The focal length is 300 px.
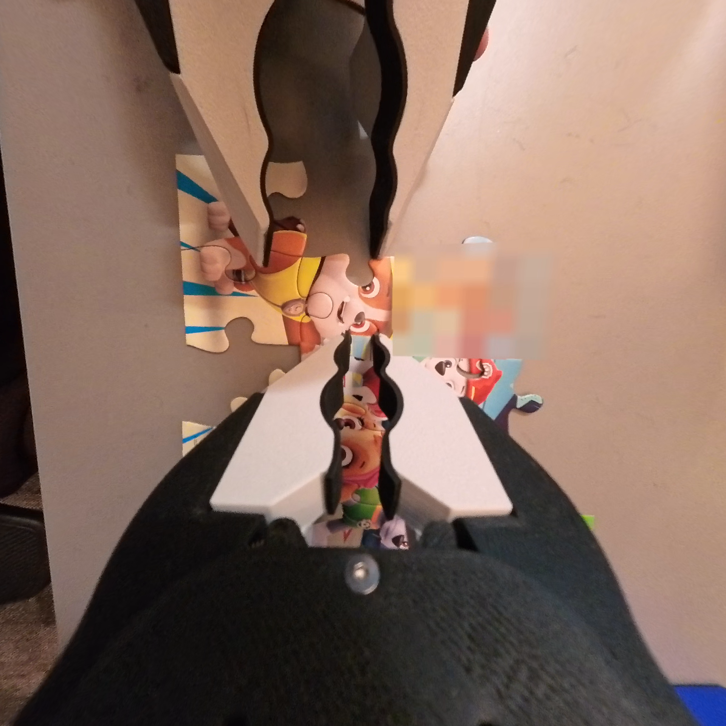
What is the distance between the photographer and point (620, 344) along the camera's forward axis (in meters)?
0.165

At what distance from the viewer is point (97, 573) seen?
168 mm

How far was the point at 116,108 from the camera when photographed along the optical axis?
0.452 ft

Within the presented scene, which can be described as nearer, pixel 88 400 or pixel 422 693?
pixel 422 693

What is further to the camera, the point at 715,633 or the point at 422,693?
the point at 715,633

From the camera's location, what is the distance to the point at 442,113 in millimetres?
105

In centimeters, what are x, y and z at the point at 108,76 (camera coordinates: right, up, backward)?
(-11.3, 12.8, -13.6)

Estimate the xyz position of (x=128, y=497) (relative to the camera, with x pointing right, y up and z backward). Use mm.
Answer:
(-125, -72, -163)

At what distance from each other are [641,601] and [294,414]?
9.96 inches

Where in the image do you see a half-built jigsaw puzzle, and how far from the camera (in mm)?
[491, 377], 164 mm

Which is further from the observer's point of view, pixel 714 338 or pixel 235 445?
pixel 714 338

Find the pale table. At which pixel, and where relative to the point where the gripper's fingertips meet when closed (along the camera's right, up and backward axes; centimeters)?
(589, 157), offset (11.2, 8.7, 0.2)

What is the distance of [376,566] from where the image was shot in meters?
0.051

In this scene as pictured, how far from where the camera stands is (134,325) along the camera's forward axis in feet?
0.496

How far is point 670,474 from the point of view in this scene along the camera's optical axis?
6.96 inches

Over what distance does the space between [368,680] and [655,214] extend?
22.2 cm

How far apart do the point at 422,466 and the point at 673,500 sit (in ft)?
0.680

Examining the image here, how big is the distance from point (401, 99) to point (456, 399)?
0.098 meters

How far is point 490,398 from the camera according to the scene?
16.6 cm
